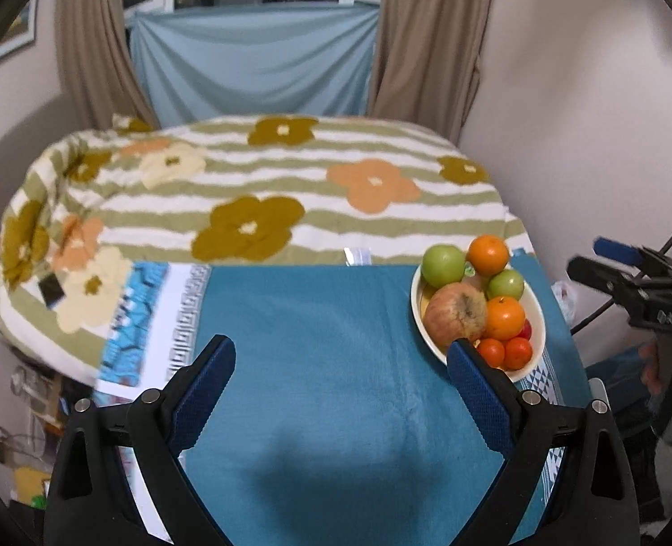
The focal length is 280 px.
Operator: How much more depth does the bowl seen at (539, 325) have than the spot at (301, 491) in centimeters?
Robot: 9.6
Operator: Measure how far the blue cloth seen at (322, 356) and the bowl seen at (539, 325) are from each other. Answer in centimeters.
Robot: 28.6
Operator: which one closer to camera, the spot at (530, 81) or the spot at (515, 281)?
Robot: spot at (515, 281)
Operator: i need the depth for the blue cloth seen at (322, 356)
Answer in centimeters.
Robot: 28.7
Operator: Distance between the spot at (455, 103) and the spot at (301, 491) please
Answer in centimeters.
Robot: 158.3
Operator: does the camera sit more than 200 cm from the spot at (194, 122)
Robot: no
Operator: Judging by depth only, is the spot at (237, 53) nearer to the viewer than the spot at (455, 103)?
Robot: yes
